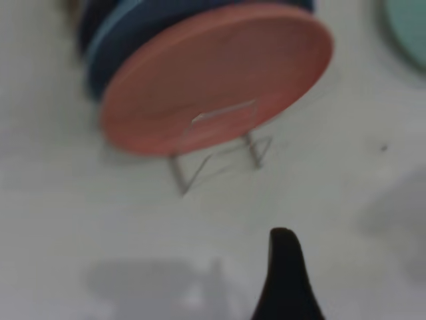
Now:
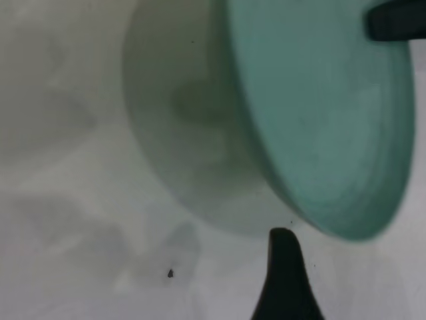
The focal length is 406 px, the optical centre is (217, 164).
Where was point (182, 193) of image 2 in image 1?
[388, 111]
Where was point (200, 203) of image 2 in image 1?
[398, 116]
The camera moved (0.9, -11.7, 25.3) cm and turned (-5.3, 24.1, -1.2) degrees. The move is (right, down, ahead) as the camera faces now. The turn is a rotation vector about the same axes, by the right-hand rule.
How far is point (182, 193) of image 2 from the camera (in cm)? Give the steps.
In image 1: (388, 111)
Lens distortion: small
Without the rotation = (388, 111) rotated by (5.3, -24.1, 1.2) degrees = (210, 79)
Parallax in y = 79 - 193 = -114 px
Pixels from centre = 79 - 164 = -85 px
Depth = (focal length · move down - pixels from centre · move ahead) / parallax = (406 · (-11.7) - (-85) · 25.3) / (-114) = (-4750.2 - (-2150.5)) / (-114) = -2599.7 / (-114) = 22.8 cm
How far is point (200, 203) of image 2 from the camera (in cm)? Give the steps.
In image 1: (398, 116)
Lens distortion: small
Without the rotation = (398, 116) rotated by (5.3, -24.1, 1.2) degrees = (219, 85)
Parallax in y = 85 - 203 = -118 px
Pixels from centre = 85 - 164 = -79 px
Depth = (focal length · move down - pixels from centre · move ahead) / parallax = (406 · (-11.7) - (-79) · 25.3) / (-118) = (-4750.2 - (-1998.7)) / (-118) = -2751.5 / (-118) = 23.3 cm
